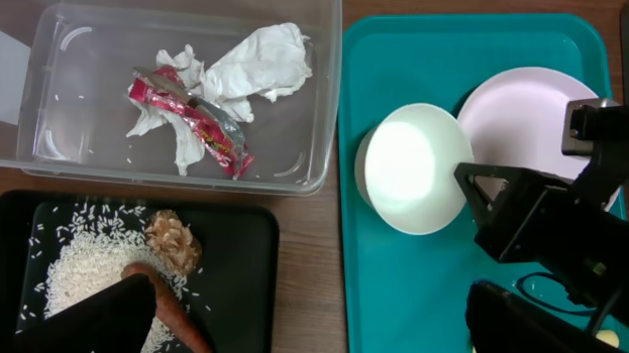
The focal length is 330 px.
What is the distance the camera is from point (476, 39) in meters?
0.38

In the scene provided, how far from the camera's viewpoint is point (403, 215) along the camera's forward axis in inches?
13.05

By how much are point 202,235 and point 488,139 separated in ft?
1.07

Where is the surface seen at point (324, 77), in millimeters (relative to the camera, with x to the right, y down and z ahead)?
(11, -107, 354)

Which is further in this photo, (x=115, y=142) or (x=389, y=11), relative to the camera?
(x=389, y=11)

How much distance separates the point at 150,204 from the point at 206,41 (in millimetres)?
186

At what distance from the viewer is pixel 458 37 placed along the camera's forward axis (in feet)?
1.24

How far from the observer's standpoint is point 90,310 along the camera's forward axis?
69mm

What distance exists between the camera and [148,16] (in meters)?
0.36

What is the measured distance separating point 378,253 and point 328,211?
69 mm

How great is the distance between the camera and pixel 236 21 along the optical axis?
1.177 feet

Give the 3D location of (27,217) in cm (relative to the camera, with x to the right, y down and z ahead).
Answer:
(-29.5, 4.2, 33.2)

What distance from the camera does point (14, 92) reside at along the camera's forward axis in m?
0.32

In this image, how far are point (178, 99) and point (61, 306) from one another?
242 mm

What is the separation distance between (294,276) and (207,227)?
0.10 metres

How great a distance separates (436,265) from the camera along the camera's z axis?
0.35 meters

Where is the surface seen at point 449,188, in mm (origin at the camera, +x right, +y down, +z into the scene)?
(137, 12, 333)

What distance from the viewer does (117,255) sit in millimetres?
333

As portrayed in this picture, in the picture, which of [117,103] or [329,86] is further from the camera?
[117,103]

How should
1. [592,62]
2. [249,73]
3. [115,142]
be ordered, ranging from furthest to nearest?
1. [592,62]
2. [115,142]
3. [249,73]

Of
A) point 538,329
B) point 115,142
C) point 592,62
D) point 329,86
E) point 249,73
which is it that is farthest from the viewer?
point 592,62

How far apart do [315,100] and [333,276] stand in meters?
0.19
